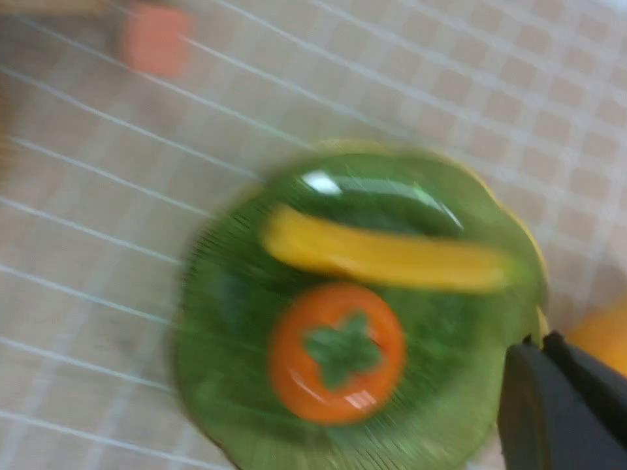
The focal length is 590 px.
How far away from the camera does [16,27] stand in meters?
0.421

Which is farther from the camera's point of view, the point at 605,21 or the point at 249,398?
the point at 605,21

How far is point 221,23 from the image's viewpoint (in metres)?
0.460

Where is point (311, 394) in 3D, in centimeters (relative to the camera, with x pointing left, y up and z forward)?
(0.1, -8.8, 32.5)

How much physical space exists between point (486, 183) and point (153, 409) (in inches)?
11.88

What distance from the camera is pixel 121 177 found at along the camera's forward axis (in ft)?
1.348

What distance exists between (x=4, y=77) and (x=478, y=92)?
360 mm

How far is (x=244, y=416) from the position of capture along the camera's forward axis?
0.364m

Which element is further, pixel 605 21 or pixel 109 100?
pixel 605 21

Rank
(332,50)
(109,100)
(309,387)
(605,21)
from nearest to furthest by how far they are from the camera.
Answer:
1. (309,387)
2. (109,100)
3. (332,50)
4. (605,21)

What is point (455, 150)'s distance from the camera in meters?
0.476

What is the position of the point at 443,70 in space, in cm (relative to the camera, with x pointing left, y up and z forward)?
(-10.7, 13.6, 49.5)

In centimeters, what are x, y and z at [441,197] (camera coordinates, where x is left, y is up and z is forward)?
(-9.1, 2.7, 42.3)

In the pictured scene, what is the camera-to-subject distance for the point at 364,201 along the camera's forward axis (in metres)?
0.412

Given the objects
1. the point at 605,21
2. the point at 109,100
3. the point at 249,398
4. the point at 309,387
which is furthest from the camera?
the point at 605,21

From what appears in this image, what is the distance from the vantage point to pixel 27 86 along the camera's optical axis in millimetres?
412

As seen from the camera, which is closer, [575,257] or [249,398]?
[249,398]

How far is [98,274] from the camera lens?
0.391 meters

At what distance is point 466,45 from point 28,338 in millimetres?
405

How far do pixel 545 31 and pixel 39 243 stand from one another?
44.8 centimetres

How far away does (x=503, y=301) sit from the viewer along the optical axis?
0.392 m

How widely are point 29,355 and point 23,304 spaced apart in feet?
0.106

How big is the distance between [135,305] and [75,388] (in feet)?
0.204
